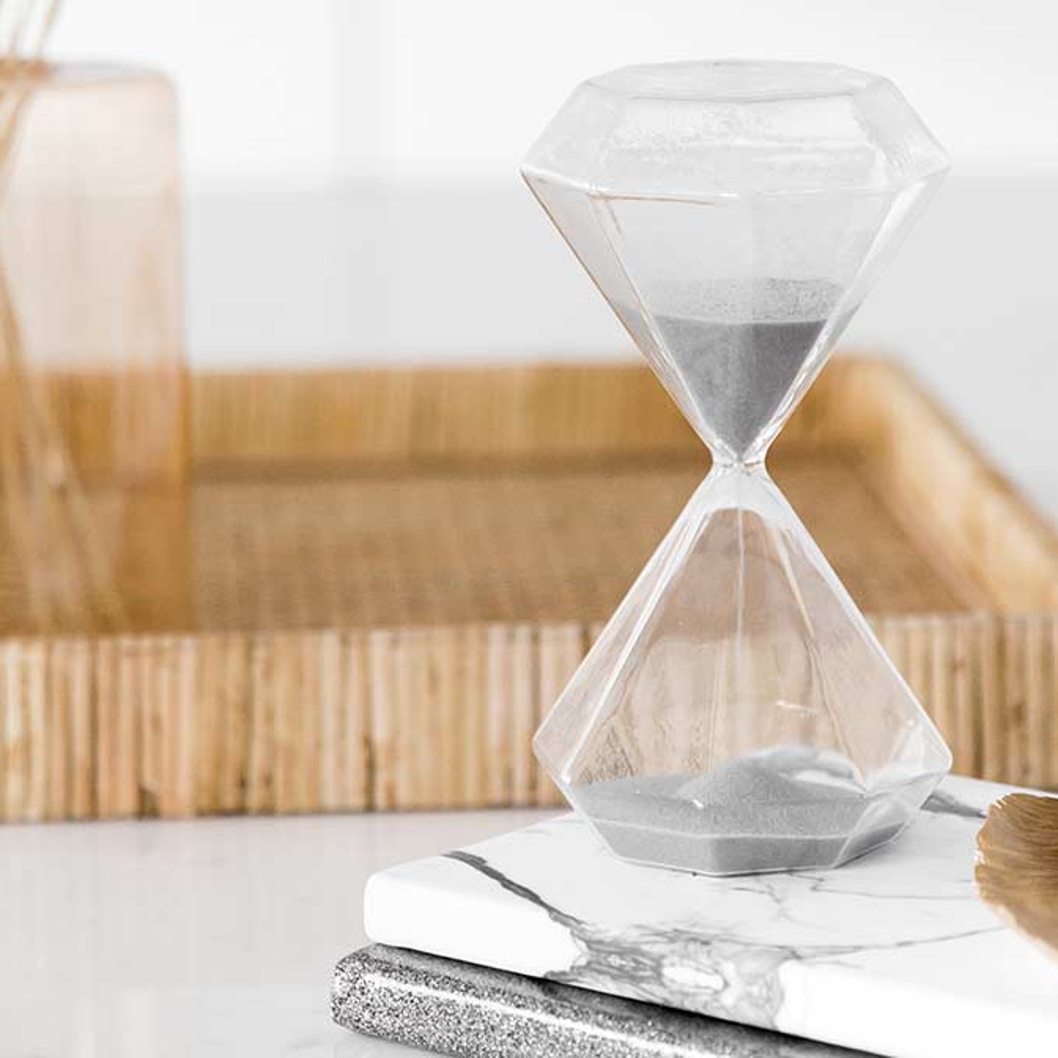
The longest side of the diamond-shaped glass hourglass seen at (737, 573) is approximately 156 millimetres.
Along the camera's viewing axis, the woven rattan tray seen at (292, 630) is 1067 millimetres out.
